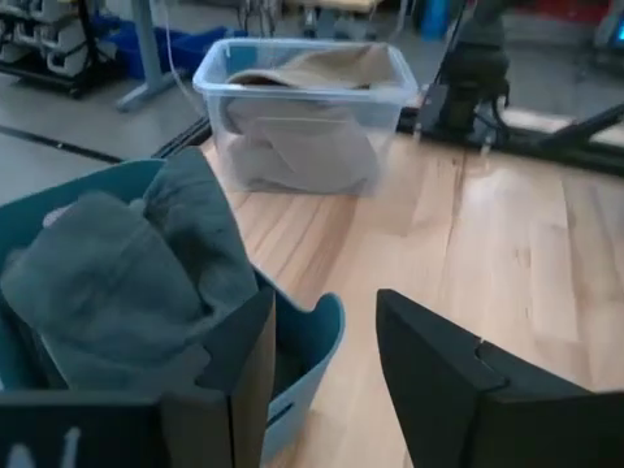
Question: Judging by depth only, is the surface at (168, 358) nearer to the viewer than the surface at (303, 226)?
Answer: Yep.

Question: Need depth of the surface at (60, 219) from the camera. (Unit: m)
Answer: About 0.240 m.

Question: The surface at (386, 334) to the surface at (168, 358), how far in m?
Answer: About 0.189 m.

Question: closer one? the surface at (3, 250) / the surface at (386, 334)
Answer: The surface at (386, 334).

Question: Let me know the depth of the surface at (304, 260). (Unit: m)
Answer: About 0.471 m.

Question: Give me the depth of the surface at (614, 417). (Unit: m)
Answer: About 0.039 m.

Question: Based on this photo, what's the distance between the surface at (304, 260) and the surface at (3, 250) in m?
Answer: About 0.283 m.

